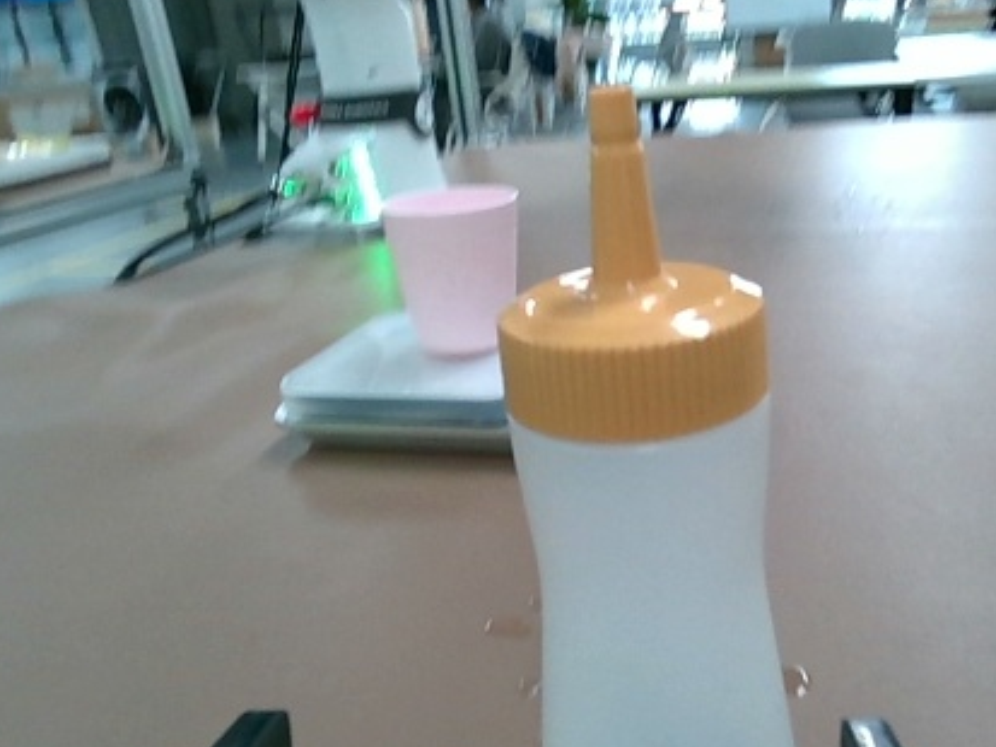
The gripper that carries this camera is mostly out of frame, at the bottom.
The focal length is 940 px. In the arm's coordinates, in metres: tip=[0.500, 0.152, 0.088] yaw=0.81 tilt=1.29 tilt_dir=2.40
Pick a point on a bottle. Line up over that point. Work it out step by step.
Bottle: at (647, 632)
Spot straight below the gripper: below the picture
Error right in the picture ≈ 0.014 m
Error up in the picture ≈ 0.022 m
Picture right, in the arm's axes = (cos(yaw), sin(yaw)) = (cos(0.81), sin(0.81)) = (0.689, 0.724)
Picture up, in the arm's axes = (-sin(yaw), cos(yaw)) = (-0.724, 0.689)
Move = error right * picture right + error up * picture up = 0.014 * (0.689, 0.724) + 0.022 * (-0.724, 0.689) = (-0.006, 0.025) m
Goal = tip + move = (0.500, 0.152) + (-0.006, 0.025) = (0.494, 0.177) m
Length of the move = sqrt((-0.006)^2 + 0.025^2) = 0.026 m
Lined up before moving (within 0.02 m)? 0.026 >= 0.02, so no
